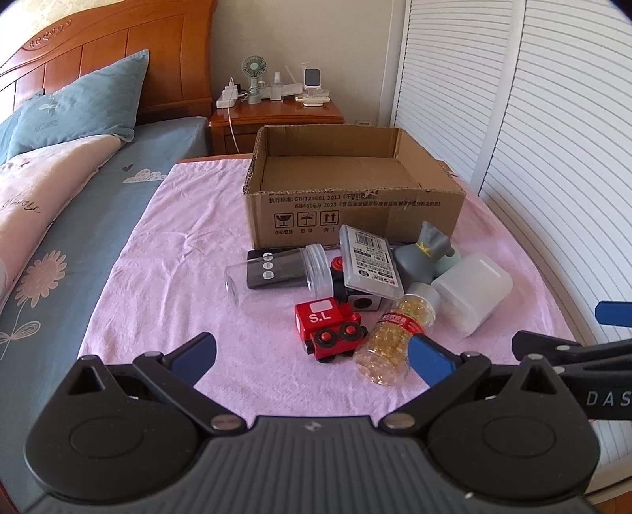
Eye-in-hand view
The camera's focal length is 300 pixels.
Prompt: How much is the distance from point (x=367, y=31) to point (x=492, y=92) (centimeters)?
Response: 77.1 cm

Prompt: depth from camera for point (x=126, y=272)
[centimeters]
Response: 30.6 cm

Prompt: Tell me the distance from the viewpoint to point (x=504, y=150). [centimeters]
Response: 56.9 cm

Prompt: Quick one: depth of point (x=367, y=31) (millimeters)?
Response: 1009 mm

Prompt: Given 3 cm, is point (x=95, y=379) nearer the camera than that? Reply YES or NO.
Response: NO

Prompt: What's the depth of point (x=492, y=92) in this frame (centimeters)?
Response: 58.0 cm

